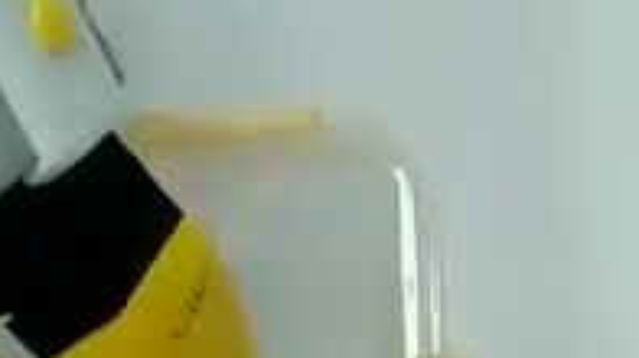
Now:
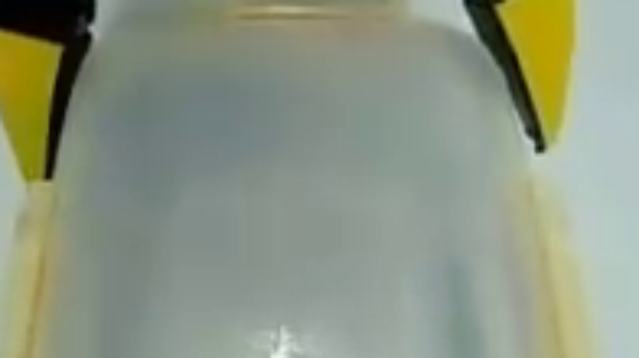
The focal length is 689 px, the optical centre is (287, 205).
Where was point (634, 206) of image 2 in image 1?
out of view
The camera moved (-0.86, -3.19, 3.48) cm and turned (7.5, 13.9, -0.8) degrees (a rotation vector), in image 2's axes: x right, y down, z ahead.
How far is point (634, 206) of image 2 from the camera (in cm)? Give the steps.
Same point in image 1: out of view, so can't triangulate
Depth by eye ≈ 23.5 cm
